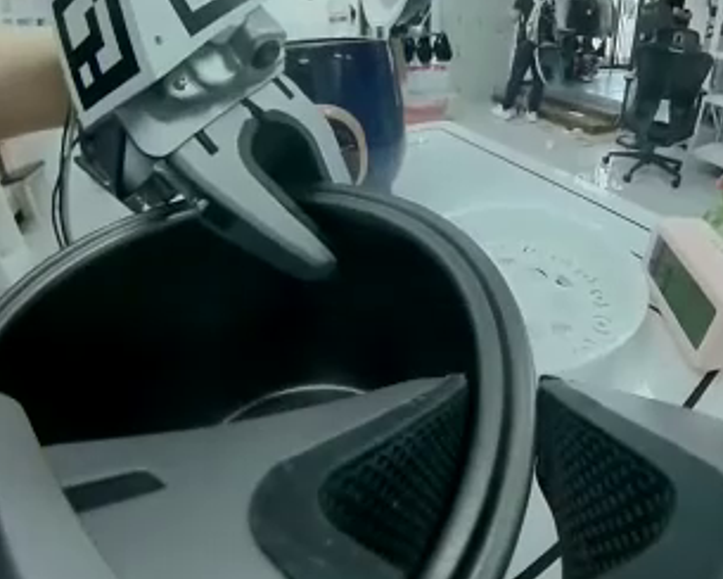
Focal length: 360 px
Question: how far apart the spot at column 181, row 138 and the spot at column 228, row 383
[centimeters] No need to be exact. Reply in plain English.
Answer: They're about 13 centimeters apart.

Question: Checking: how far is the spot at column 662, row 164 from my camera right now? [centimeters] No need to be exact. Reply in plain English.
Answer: Close to 190 centimeters.

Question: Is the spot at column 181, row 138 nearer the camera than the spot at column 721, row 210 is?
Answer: Yes

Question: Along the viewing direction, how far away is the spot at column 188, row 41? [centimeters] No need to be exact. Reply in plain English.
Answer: I'd say 14 centimeters.

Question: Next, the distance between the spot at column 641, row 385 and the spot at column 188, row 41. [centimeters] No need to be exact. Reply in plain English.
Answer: It comes to 33 centimeters.

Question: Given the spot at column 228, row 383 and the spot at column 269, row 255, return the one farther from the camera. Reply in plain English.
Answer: The spot at column 228, row 383 is further.

